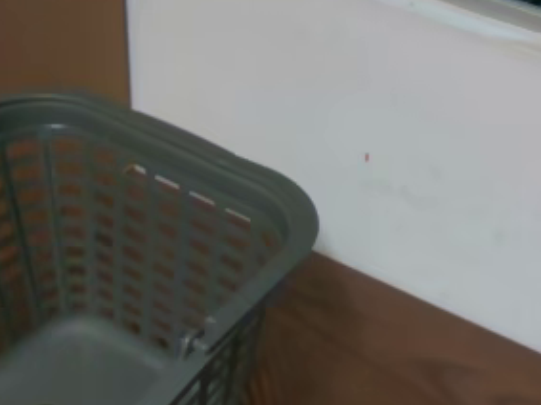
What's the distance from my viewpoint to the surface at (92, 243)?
Somewhere near 25 inches.
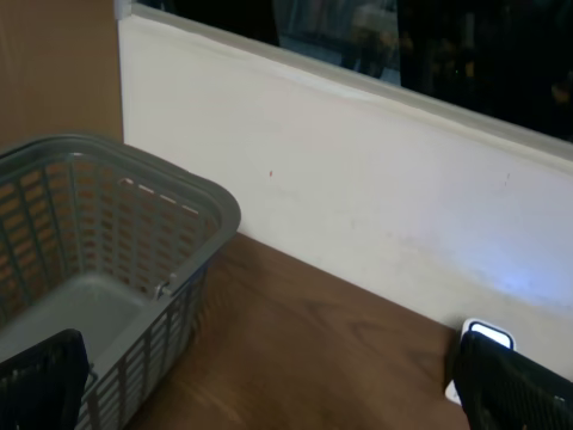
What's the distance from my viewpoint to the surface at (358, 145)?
Somewhere near 25 inches.
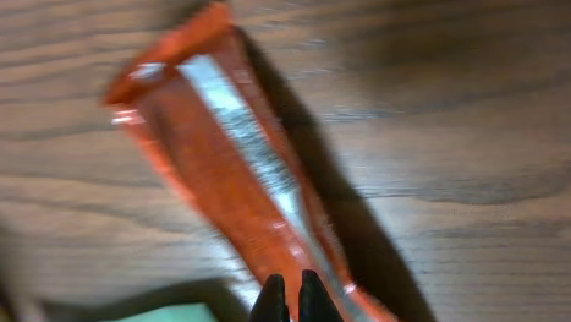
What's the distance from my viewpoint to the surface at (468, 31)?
Somewhere near 5 inches.
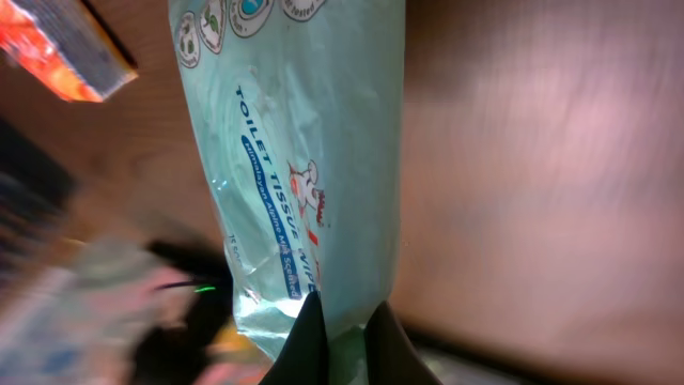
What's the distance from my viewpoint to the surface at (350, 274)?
Somewhere near 3 inches.
